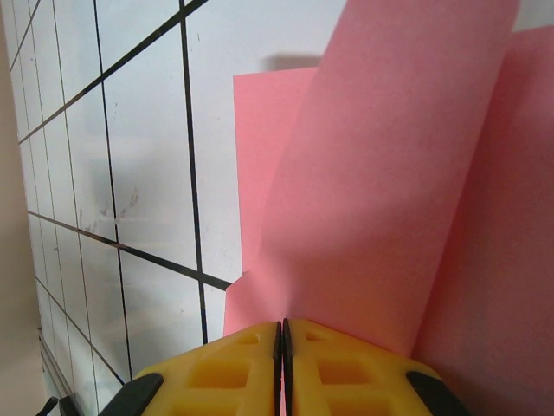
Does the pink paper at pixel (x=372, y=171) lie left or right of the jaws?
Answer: right
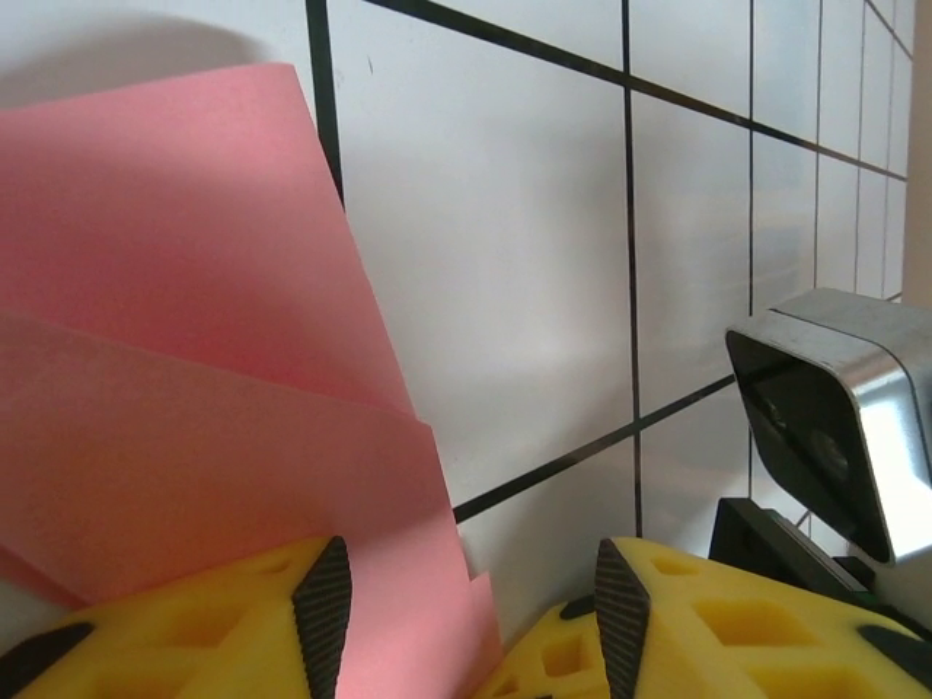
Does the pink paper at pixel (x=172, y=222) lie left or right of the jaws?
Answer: left
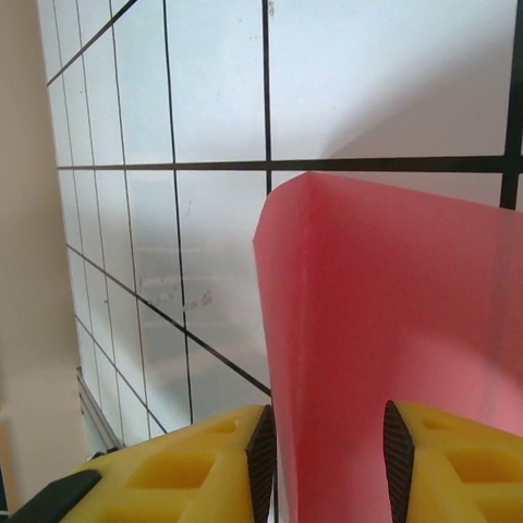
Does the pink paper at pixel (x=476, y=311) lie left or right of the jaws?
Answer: right
